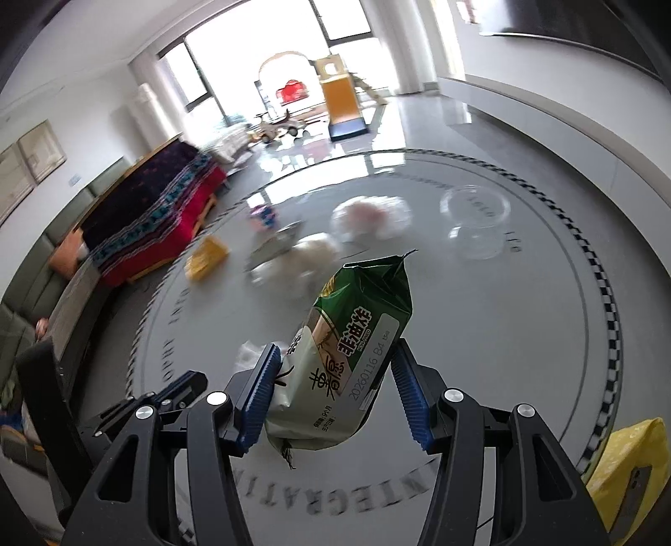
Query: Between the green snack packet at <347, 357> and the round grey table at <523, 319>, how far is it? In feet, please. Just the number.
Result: 0.7
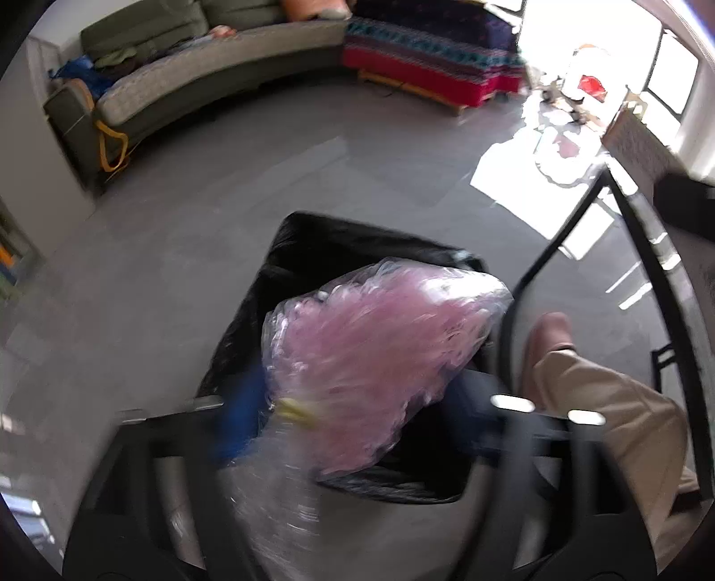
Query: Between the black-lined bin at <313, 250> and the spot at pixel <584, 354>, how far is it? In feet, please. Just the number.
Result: 2.3
